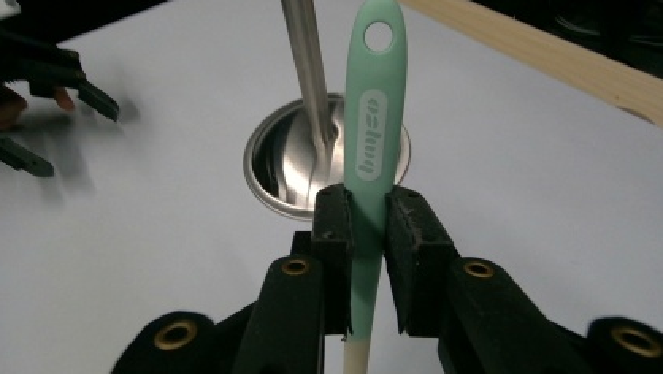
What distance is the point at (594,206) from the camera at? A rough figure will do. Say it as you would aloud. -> Twenty-five centimetres
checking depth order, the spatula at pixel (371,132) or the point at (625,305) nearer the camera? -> The spatula at pixel (371,132)
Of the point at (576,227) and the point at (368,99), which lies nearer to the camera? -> The point at (368,99)
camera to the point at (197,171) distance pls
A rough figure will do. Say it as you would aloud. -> Thirty-one centimetres
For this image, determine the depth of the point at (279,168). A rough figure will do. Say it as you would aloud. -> Thirty centimetres
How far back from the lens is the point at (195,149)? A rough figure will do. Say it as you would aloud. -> Thirty-three centimetres
